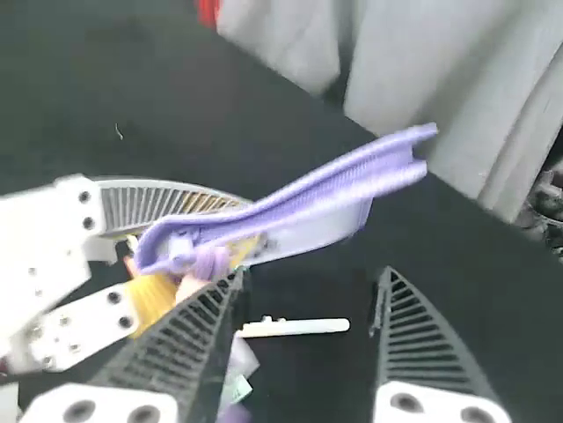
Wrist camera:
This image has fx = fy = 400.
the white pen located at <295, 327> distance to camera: 37 cm
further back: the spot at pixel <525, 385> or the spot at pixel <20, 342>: The spot at pixel <525, 385>
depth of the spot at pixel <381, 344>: 10 cm
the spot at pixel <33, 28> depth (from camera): 58 cm
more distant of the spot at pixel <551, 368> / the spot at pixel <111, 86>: The spot at pixel <111, 86>
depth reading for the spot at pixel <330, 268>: 42 cm
